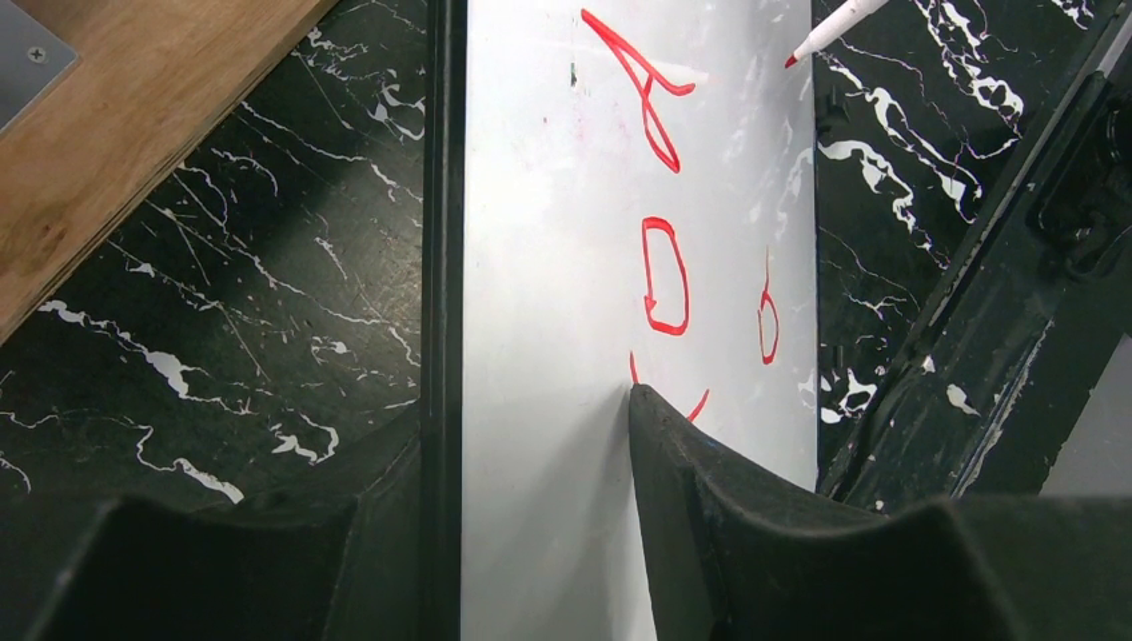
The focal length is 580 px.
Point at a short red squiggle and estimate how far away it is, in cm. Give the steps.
Location: (654, 223)
Edge pixels: (664, 220), (667, 332)
Size in pixels = √((667 − 664)² + (332 − 220)²) = 112 px
True size ≈ 3.3 cm
Distance = focal length × true size ÷ size in pixels = 580 × 3.3 ÷ 112 = 17.1 cm
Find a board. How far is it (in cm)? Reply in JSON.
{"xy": [175, 54], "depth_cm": 28.8}
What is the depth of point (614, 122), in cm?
14.5
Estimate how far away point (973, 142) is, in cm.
38.6
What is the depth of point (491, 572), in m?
0.107
